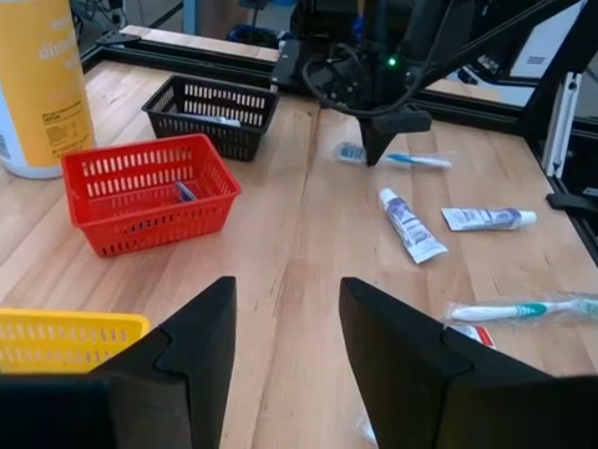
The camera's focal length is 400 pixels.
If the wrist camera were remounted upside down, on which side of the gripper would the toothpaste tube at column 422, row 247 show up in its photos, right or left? Left.
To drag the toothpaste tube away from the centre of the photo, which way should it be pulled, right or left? Right.
